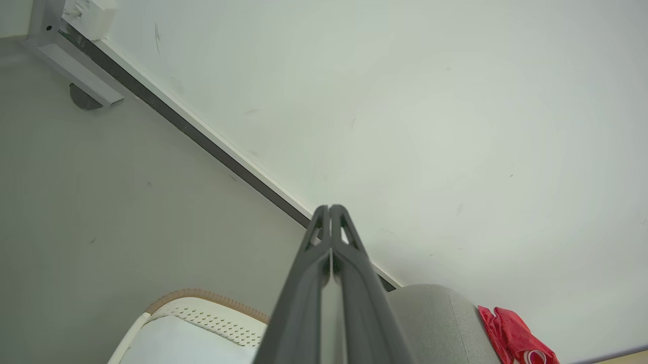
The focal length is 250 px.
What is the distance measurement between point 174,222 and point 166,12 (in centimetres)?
47.2

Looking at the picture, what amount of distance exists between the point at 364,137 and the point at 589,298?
1.159 metres

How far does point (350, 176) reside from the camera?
2.400 ft

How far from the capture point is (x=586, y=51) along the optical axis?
483 millimetres

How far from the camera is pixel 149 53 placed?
0.582 meters

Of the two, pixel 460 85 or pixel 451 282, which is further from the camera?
pixel 451 282

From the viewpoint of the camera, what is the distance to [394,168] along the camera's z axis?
699 millimetres

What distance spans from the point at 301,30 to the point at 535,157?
2.185 feet

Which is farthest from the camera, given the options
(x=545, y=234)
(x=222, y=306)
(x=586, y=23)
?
(x=545, y=234)

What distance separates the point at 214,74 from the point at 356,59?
34.6cm

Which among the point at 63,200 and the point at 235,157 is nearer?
the point at 63,200

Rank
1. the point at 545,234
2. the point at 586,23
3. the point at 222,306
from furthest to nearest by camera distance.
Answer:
the point at 545,234, the point at 586,23, the point at 222,306

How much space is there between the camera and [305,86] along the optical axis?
0.595 metres

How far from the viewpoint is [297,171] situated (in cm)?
73.9

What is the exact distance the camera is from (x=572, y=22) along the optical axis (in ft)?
1.506

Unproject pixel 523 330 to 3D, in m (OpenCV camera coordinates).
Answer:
(0.449, 0.311, 0.534)

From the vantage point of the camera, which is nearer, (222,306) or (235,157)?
(222,306)

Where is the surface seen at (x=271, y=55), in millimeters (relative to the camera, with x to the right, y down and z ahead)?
(-124, -318, 563)

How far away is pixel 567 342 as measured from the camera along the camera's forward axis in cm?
114.2

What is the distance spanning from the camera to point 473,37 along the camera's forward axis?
1.641ft

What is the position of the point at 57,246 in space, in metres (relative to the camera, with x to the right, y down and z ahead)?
(-0.440, 0.089, 0.382)

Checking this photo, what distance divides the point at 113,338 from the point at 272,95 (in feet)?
1.885

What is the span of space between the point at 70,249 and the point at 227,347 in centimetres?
31.6
